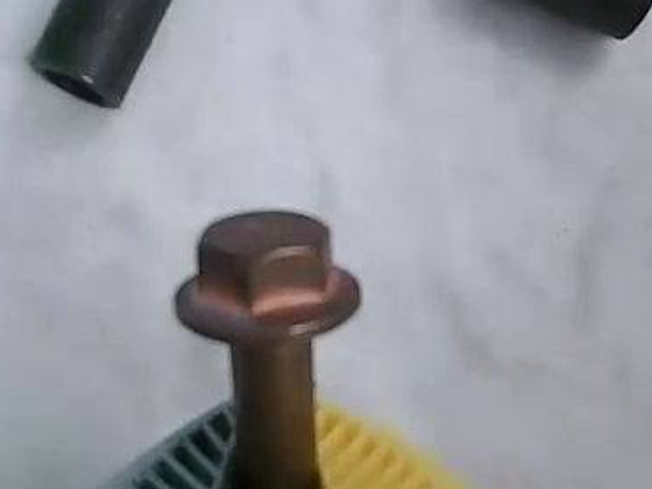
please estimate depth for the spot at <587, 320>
~6.4 inches.
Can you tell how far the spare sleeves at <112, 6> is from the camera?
~5.6 inches.
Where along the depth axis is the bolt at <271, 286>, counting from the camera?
~3.8 inches.
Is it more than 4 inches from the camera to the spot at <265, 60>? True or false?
True.
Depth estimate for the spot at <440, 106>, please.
~6.5 inches.
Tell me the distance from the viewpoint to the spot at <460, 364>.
~6.2 inches.
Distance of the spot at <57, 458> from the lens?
~5.8 inches.
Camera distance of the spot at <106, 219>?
~6.1 inches.
